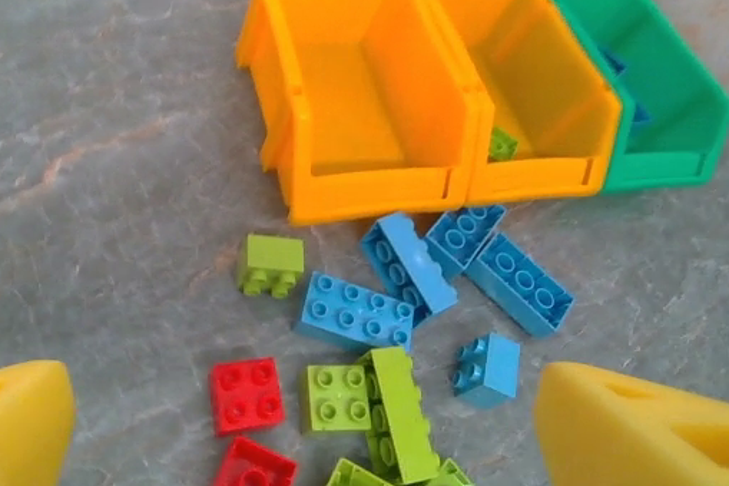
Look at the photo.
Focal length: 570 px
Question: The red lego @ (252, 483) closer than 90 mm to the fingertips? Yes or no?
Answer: no

